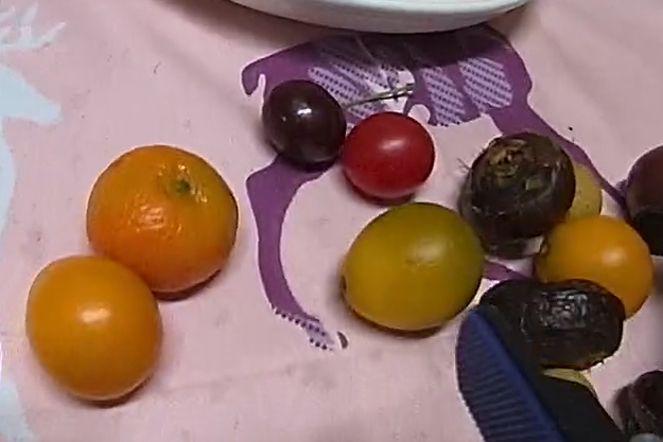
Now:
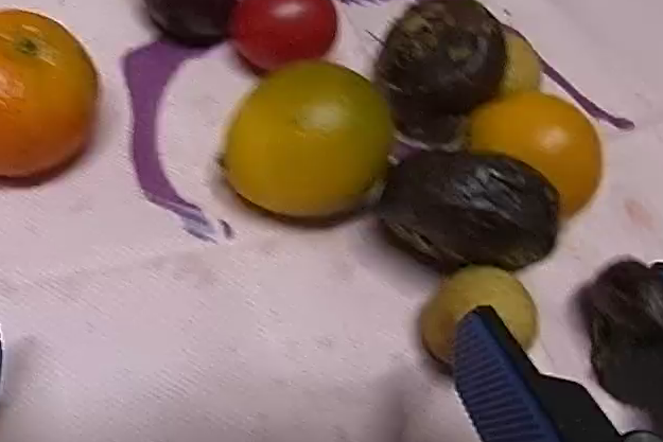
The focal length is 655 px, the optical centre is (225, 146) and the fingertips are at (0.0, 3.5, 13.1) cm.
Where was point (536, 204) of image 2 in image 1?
[598, 313]
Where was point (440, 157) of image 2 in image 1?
[523, 284]
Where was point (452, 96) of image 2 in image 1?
[525, 221]
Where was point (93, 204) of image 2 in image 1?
[232, 317]
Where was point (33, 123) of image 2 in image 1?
[189, 253]
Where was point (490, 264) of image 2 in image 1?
[560, 366]
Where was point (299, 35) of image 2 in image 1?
[403, 168]
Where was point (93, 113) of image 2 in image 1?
[234, 240]
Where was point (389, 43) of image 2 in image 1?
[475, 171]
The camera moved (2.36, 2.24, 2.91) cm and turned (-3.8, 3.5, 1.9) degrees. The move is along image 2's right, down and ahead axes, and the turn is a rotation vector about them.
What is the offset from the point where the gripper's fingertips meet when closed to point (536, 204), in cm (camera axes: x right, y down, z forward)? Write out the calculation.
Match in image 1: (598, 313)
Lens distortion: too large to triangulate
Depth by eye ~ 13.0 cm
Right of the camera ~ 6.7 cm
Down from the camera ~ 1.3 cm
From the fingertips = (right, down, depth) - fingertips = (6.7, 1.3, 13.0) - (0.0, 3.5, 13.1) = (6.7, -2.2, -0.1) cm
Between the fingers? no
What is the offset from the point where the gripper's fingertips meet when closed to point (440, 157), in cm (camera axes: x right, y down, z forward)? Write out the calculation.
Match in image 1: (523, 284)
Lens distortion: too large to triangulate
Depth by eye ~ 13.8 cm
Right of the camera ~ 4.7 cm
Down from the camera ~ 0.2 cm
From the fingertips = (right, down, depth) - fingertips = (4.7, 0.2, 13.8) - (0.0, 3.5, 13.1) = (4.7, -3.3, 0.7) cm
Between the fingers? no
